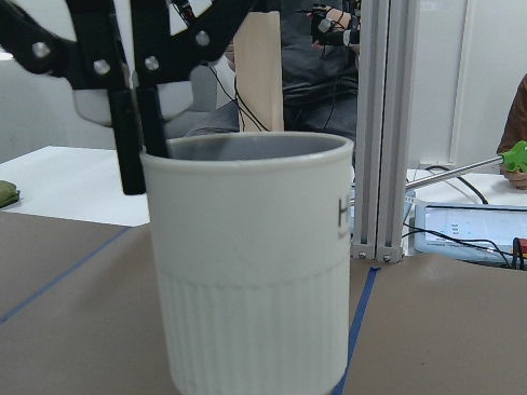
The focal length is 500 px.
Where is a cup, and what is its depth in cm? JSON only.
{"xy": [250, 207], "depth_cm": 19.0}
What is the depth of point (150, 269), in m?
0.669
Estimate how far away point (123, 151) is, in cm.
20.3
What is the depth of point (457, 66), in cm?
231.5
